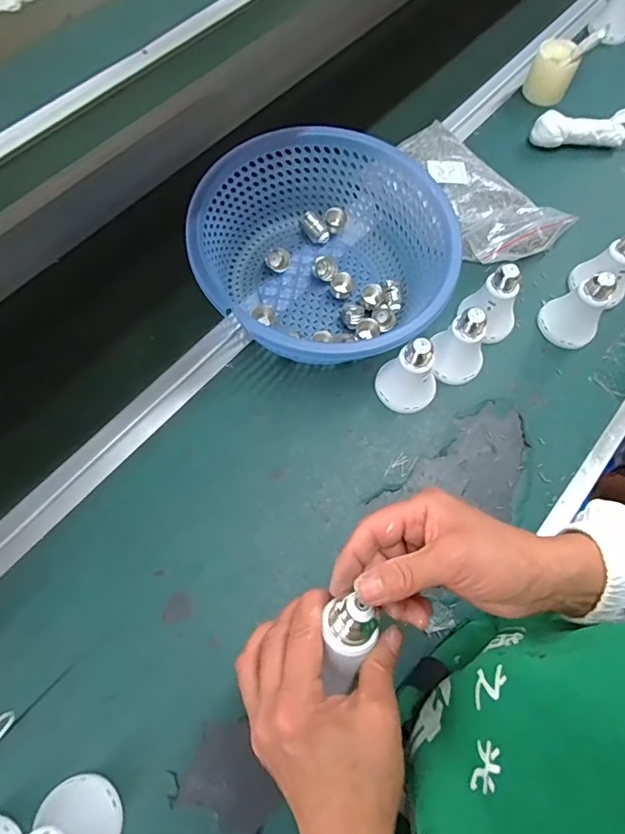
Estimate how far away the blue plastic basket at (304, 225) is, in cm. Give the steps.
Edge pixels: (185, 245), (462, 245)
Actual size ≈ 30.7 cm
Size in pixels = 462 − 185 = 277 px
Focal length ≈ 500 px
Distance from the camera = focal length × actual size / size in pixels = 500 × 30.7 / 277 = 55.4 cm
